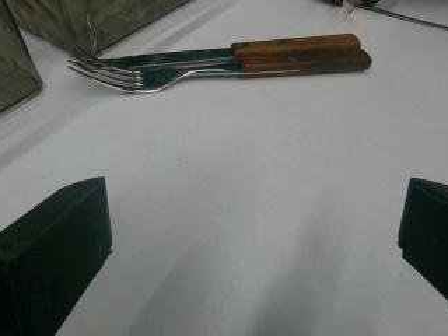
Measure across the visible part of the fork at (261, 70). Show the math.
Actual span ≈ 19.9 cm
Edges: (79, 74), (366, 69)
Apparent span = √((366 − 79)² + (74 − 69)²) = 287 px
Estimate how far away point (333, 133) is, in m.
0.19
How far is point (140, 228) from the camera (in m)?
0.14
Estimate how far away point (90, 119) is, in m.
0.17
